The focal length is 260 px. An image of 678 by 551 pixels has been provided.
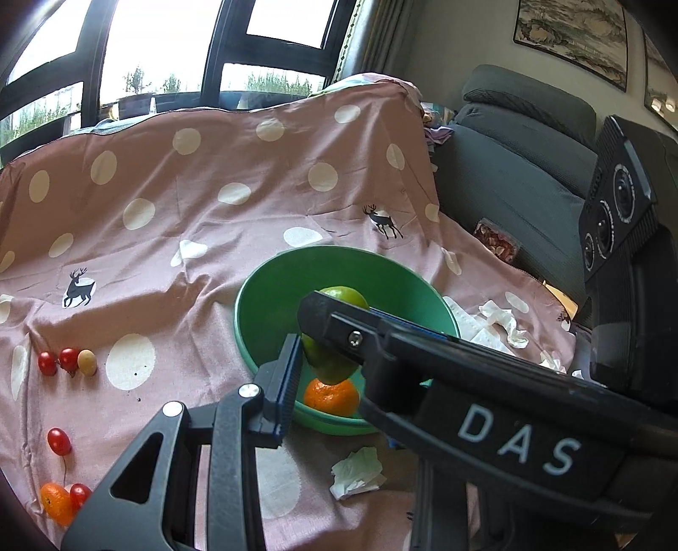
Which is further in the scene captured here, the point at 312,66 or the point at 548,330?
the point at 312,66

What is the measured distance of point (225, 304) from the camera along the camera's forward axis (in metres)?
0.26

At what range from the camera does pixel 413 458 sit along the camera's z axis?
185mm

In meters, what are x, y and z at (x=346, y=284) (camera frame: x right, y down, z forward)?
(0.008, 0.008, 0.305)

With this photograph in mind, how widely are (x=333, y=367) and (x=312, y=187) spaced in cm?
48.5

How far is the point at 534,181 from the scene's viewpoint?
0.55 metres

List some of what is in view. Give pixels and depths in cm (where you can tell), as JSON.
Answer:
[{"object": "small orange fruit", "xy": [55, 502]}, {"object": "lone tomato", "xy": [58, 441]}, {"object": "pale oval fruit", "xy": [87, 363]}, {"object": "crumpled tissue", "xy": [358, 473], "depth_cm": 15.8}, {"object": "pink dotted cloth", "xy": [212, 170], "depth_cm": 45.6}, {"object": "grey sofa", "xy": [509, 170], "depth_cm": 59.1}]

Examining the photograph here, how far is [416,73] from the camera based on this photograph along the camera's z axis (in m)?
0.99

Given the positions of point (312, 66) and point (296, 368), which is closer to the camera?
point (296, 368)

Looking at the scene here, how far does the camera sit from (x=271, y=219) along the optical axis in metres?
0.46

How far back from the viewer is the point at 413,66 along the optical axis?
0.98 meters

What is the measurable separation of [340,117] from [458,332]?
56.8cm

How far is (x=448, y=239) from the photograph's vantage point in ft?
1.96

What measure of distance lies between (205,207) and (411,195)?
18.16 inches

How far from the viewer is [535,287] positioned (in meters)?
0.48

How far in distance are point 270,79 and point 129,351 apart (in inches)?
53.95

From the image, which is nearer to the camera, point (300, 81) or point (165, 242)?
point (165, 242)

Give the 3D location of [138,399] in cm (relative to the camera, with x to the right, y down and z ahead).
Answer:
(-19.1, 11.6, 17.1)
